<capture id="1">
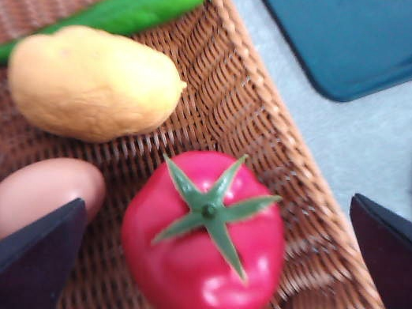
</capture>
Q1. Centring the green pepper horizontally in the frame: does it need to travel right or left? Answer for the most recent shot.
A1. right

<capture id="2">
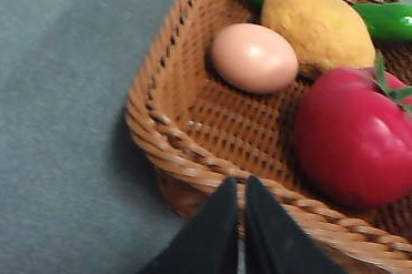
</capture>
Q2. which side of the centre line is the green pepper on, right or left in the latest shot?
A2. right

